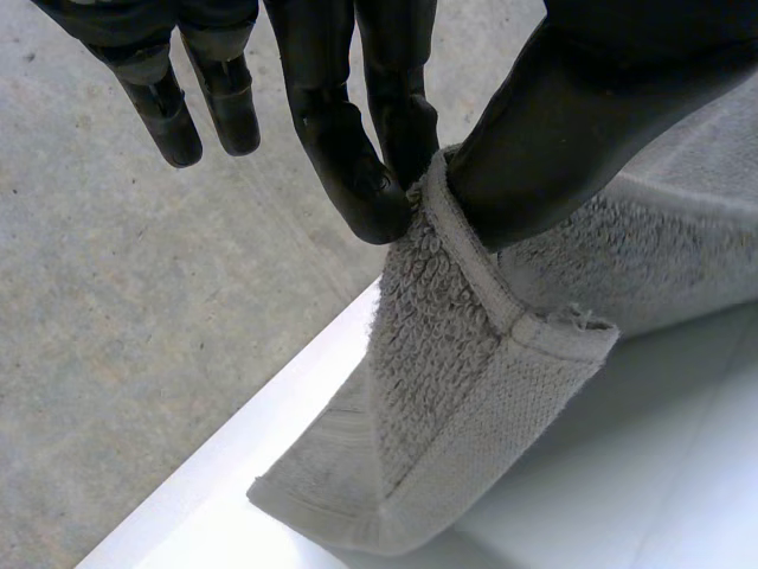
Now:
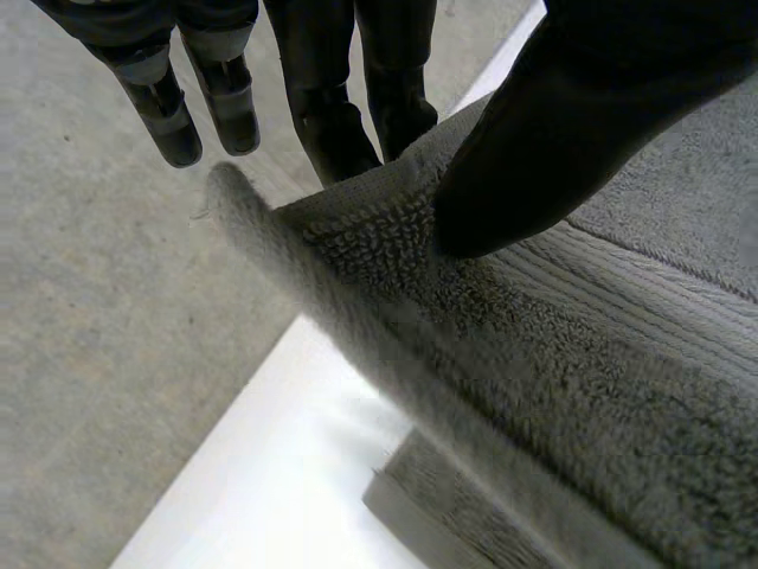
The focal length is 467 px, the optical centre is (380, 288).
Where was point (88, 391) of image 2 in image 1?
[103, 393]
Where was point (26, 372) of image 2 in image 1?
[57, 368]
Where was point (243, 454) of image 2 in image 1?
[227, 469]
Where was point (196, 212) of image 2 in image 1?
[225, 255]
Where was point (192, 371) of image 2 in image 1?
[194, 390]
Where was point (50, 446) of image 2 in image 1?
[61, 435]
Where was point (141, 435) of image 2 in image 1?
[139, 440]
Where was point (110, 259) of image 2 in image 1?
[146, 283]
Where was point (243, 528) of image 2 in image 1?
[219, 527]
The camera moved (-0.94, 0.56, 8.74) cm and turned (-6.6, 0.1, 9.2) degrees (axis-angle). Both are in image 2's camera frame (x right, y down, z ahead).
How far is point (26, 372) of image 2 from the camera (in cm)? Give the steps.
Same point in image 1: (57, 368)
Lens distortion: small
With the camera's turn undone = (57, 368) rotated by (6.6, -0.1, -9.2) degrees = (74, 363)
Parallax in x = 74 − 26 = 48 px
Pixels from centre = 74 − 380 = -306 px
Depth = (focal length × move right − pixels from centre × move ahead) / parallax = (467 × (-0.94) − (-306) × 8.74) / 48 = (-438.98 − (-2674.44)) / 48 = 2235.46 / 48 = 46.6 cm
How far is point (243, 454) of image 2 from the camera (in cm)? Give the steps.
Same point in image 1: (227, 469)
Lens distortion: small
With the camera's turn undone = (227, 469) rotated by (6.6, -0.1, -9.2) degrees = (258, 431)
Parallax in y = 431 − 454 = -23 px
Pixels from centre = 431 − 288 = 143 px
Depth = (focal length × move down − pixels from centre × move ahead) / parallax = (467 × 0.56 − 143 × 8.74) / (-23) = (261.52 − 1249.82) / (-23) = -988.3 / (-23) = 43.0 cm
